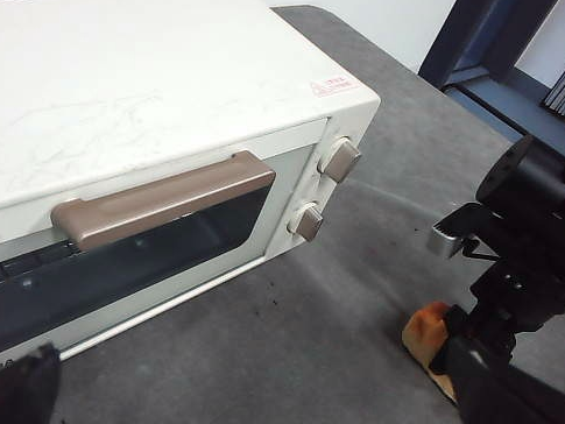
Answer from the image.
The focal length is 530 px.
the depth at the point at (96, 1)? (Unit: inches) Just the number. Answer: 15.6
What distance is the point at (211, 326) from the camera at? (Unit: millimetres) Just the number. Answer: 465
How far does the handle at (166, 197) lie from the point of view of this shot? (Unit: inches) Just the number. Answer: 11.1
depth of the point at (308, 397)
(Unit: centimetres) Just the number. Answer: 44.6
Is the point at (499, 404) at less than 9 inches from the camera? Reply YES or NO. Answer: YES
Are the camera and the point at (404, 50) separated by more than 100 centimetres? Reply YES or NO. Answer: YES
